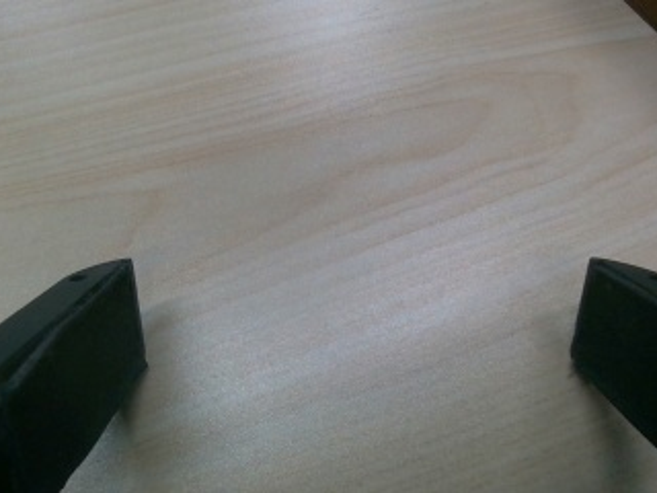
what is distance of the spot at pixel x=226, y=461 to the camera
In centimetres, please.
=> About 9.4 centimetres.
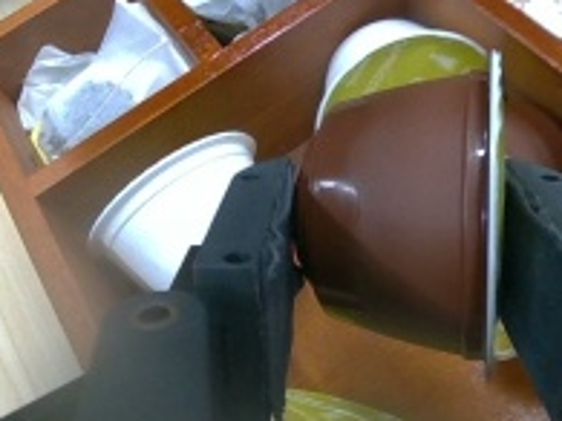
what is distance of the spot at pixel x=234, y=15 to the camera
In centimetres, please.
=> About 18.1 centimetres.
